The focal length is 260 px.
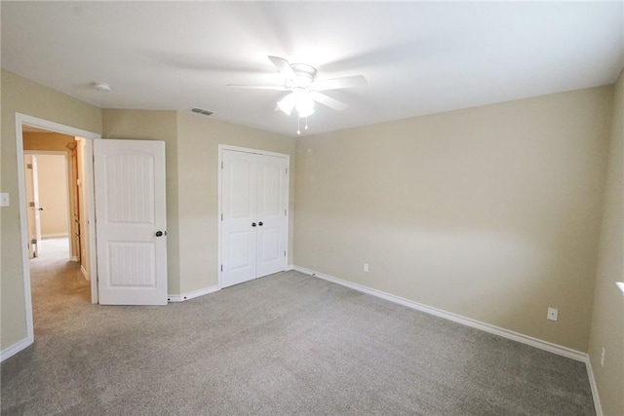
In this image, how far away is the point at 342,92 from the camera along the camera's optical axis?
2594mm

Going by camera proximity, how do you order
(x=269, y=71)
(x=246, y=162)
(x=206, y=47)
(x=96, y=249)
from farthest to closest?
(x=246, y=162) → (x=96, y=249) → (x=269, y=71) → (x=206, y=47)

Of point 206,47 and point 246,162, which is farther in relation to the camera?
point 246,162

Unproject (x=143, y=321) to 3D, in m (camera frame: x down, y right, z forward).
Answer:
(1.25, -1.84, 2.89)

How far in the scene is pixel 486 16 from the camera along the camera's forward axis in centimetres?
142

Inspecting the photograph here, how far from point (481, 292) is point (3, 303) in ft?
14.7

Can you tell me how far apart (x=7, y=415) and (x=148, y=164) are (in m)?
2.42

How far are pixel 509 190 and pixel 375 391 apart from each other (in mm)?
2292

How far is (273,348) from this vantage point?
97.5 inches

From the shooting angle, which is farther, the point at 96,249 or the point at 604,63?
the point at 96,249

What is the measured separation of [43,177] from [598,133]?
11039 mm

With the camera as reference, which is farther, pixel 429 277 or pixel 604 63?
pixel 429 277

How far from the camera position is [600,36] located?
1561 millimetres

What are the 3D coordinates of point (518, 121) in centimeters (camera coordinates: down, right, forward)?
(-86, 204, 261)

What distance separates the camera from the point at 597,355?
6.75 ft

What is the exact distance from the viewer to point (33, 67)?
2.13m

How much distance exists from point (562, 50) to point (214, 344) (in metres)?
3.56

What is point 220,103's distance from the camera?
299cm

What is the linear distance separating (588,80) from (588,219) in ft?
3.84

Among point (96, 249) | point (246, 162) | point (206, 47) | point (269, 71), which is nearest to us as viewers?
point (206, 47)

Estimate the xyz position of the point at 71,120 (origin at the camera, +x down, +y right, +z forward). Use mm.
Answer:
(-935, -2562, 2811)

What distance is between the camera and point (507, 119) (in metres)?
2.67

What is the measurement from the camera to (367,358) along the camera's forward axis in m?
2.37
